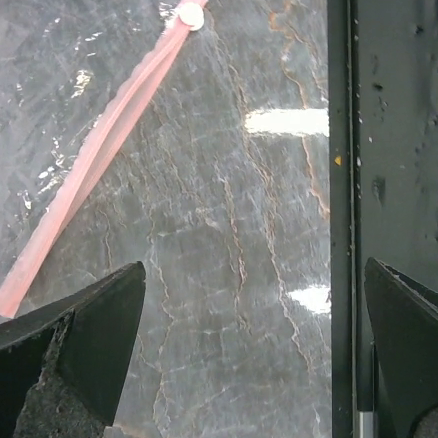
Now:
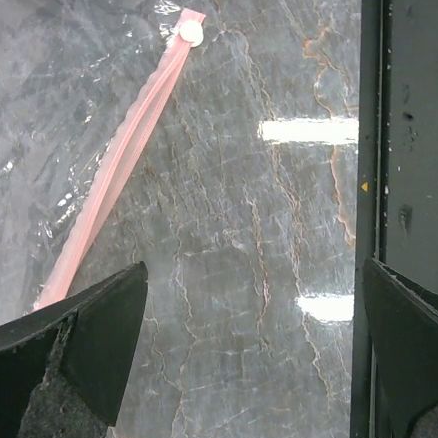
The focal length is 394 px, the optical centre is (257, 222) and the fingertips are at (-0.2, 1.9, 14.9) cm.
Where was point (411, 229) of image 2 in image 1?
[385, 200]
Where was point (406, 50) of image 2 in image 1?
[373, 20]
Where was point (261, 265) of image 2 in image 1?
[236, 242]
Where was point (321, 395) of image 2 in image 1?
[302, 370]
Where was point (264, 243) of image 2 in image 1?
[238, 220]
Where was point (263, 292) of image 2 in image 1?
[239, 269]
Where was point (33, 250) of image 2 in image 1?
[9, 220]
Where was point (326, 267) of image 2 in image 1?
[301, 242]
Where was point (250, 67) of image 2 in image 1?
[216, 43]
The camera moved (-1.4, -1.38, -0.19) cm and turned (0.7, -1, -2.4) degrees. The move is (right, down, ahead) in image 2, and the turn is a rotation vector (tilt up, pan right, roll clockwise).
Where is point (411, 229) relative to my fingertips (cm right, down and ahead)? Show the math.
Same point in image 1: (385, 200)
Lens distortion: small
Without the rotation = (385, 200) rotated by (-0.7, 1, 2.4) degrees = (393, 210)
Parallax in y = 210 − 229 = -19 px
Pixels from centre = 210 − 222 = -12 px
Depth = (focal length × move down − pixels from centre × move ahead) / parallax = (394 × (-1.38) − (-12) × (-0.19)) / (-19) = (-543.72 − 2.28) / (-19) = -546 / (-19) = 28.7 cm
Right of the camera = (x − centre x) × depth / focal length = (411 − 257) × 28.7 / 394 = 11.2 cm
Down from the camera = (y − centre y) × depth / focal length = (229 − 222) × 28.7 / 394 = 0.5 cm
From the fingertips = (right, down, depth) − fingertips = (11.2, 0.5, 28.7) − (-0.2, 1.9, 14.9) = (11.4, -1.4, 13.8) cm
Would the fingertips close on that exact spot? no
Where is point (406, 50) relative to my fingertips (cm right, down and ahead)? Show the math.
Same point in image 1: (373, 20)
Lens distortion: small
Without the rotation = (373, 20) rotated by (-0.7, 1, 2.4) degrees = (388, 30)
Parallax in y = 30 − 50 = -20 px
Pixels from centre = 30 − 222 = -192 px
Depth = (focal length × move down − pixels from centre × move ahead) / parallax = (394 × (-1.38) − (-192) × (-0.19)) / (-20) = (-543.72 − 36.48) / (-20) = -580.2 / (-20) = 29.0 cm
Right of the camera ≈ 11.1 cm
Down from the camera ≈ -12.8 cm
From the fingertips = (right, down, depth) − fingertips = (11.1, -12.8, 29.0) − (-0.2, 1.9, 14.9) = (11.3, -14.7, 14.1) cm
Would the fingertips close on that exact spot? no
